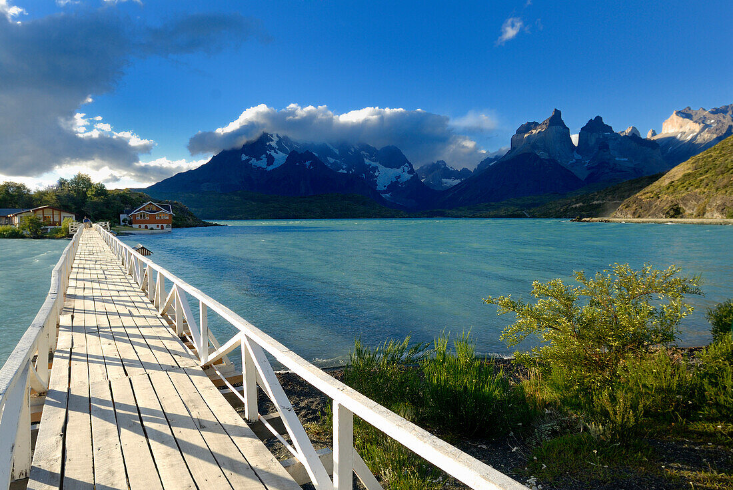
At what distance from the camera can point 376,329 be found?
50.1 ft

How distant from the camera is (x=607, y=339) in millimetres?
6488

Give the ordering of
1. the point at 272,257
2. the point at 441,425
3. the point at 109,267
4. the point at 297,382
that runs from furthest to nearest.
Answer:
the point at 272,257, the point at 109,267, the point at 297,382, the point at 441,425

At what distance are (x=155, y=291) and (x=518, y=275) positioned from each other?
2489cm

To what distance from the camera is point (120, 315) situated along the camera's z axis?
325 inches

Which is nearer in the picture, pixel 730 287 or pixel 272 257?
pixel 730 287

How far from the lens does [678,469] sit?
14.8ft

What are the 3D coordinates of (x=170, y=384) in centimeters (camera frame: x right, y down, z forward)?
(-241, 172, 469)

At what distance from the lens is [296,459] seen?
3260 mm

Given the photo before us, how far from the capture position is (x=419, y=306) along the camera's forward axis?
758 inches

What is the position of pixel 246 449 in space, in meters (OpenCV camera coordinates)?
(-1.05, 1.78, 3.31)

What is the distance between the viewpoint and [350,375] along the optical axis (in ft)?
23.9

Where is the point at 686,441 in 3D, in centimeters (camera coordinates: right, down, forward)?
(429, 265, 511)

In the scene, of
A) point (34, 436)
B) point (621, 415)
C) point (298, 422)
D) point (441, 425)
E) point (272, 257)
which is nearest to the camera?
point (298, 422)

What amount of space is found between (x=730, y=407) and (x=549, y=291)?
2.94 meters

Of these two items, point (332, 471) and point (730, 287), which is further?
point (730, 287)

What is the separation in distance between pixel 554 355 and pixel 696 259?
40.0m

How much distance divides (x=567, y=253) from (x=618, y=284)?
4002 cm

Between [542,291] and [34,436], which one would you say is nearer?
[34,436]

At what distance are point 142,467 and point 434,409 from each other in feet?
13.9

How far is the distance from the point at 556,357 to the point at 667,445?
1.88 m

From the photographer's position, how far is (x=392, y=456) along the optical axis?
4.65m

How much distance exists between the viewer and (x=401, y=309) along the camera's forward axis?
18.7m
